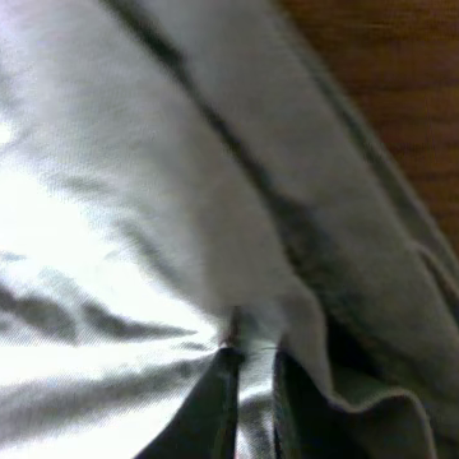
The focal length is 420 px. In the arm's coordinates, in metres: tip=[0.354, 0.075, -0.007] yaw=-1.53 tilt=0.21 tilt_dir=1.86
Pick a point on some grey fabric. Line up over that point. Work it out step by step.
Grey fabric: at (129, 185)
Spot straight below the gripper: (256, 379)
Offset right in the picture ≈ -0.026 m
Offset up in the picture ≈ 0.044 m
Picture right, in the arm's axes = (cos(yaw), sin(yaw)) = (cos(-1.53), sin(-1.53)) = (0.041, -0.999)
Picture up, in the arm's axes = (-sin(yaw), cos(yaw)) = (0.999, 0.041)
Move = offset right · picture right + offset up · picture up = -0.026 · (0.041, -0.999) + 0.044 · (0.999, 0.041) = (0.043, 0.028) m
Target = tip + move = (0.354, 0.075) + (0.043, 0.028) = (0.397, 0.103) m
Distance to move = √(0.043² + 0.028²) = 0.051 m
Lined up already (within 0.02 m)? 0.051 ≥ 0.02, so no
